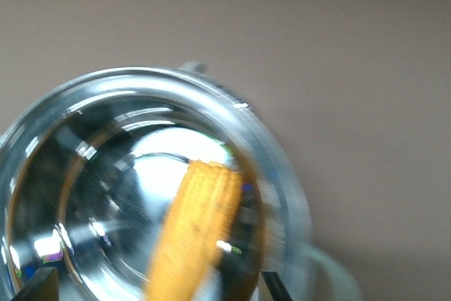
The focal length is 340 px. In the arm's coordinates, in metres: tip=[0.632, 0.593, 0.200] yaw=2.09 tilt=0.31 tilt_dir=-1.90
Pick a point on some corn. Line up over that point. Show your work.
Corn: at (200, 216)
Spot straight below the gripper: (199, 243)
Offset right in the picture ≈ 0.002 m
Offset up in the picture ≈ 0.021 m
Picture right, in the arm's axes = (cos(yaw), sin(yaw)) = (cos(2.09), sin(2.09)) = (-0.496, 0.868)
Picture up, in the arm's axes = (-sin(yaw), cos(yaw)) = (-0.868, -0.496)
Move = offset right × picture right + offset up × picture up = 0.002 × (-0.496, 0.868) + 0.021 × (-0.868, -0.496) = (-0.019, -0.009) m
Goal = tip + move = (0.632, 0.593) + (-0.019, -0.009) = (0.613, 0.584) m
Distance to move = √((-0.019)² + (-0.009)²) = 0.021 m
Lined up already (within 0.02 m)? 0.021 ≥ 0.02, so no
